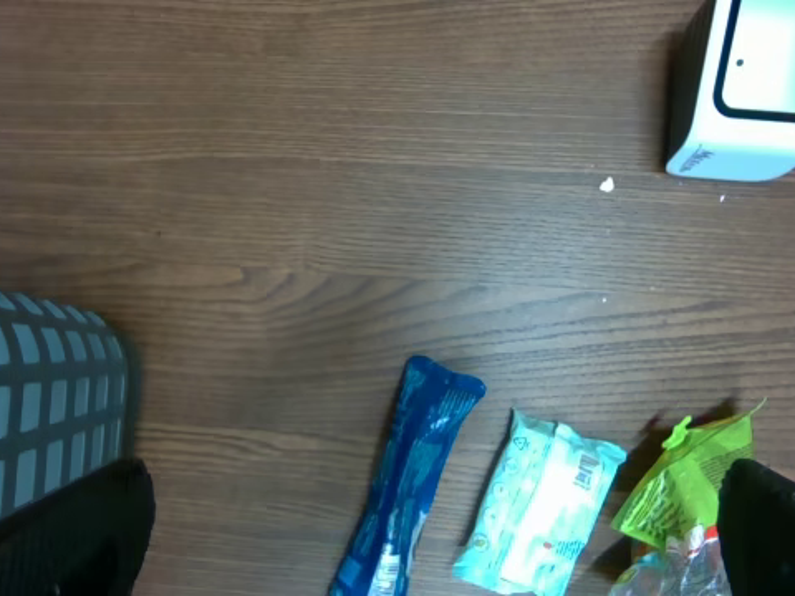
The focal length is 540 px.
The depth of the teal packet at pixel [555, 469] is 37.3 cm.
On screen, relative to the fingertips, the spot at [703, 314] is higher.
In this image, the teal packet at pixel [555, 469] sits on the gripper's right.
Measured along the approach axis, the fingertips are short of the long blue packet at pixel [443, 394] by 23.8 cm.
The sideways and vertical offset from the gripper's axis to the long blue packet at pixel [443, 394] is 1.0 cm right and 15.4 cm down.
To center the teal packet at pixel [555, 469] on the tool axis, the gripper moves 8.9 cm right and 19.8 cm down.
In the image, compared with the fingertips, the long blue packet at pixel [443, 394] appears higher.
